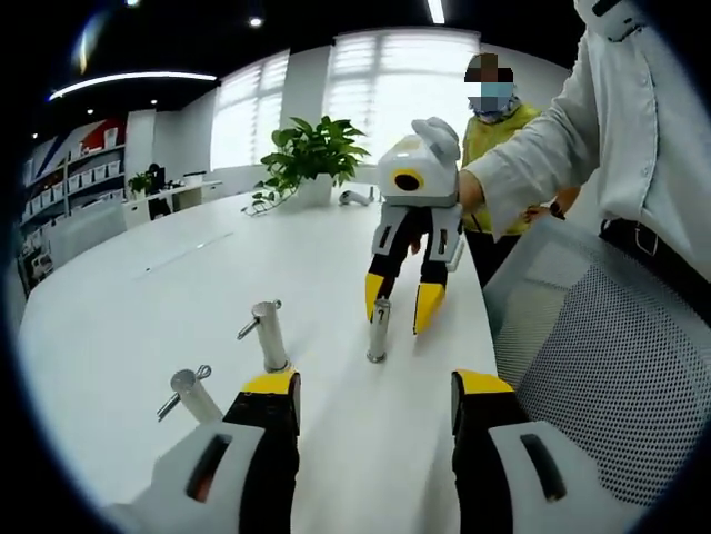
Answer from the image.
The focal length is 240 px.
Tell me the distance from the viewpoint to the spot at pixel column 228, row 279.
313 mm.
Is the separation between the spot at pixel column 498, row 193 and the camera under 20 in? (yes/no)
Yes.
